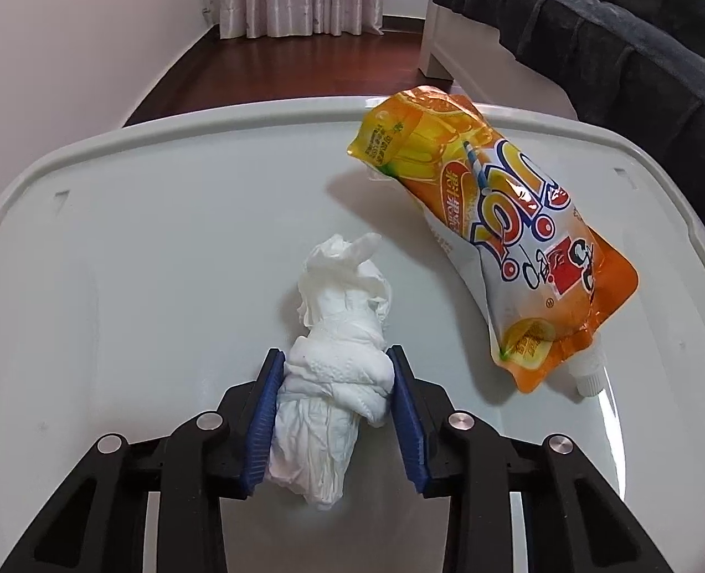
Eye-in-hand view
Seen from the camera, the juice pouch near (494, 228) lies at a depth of 0.118 metres.
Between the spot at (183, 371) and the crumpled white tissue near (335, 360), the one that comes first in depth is the crumpled white tissue near (335, 360).
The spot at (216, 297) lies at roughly 0.139 metres from the camera.
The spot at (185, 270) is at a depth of 0.145 metres.
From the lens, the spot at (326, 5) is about 1.223 metres away.
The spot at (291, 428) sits 0.091 metres from the camera.
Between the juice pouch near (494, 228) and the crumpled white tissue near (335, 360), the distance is 0.075 metres.
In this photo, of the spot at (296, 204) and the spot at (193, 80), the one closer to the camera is the spot at (296, 204).
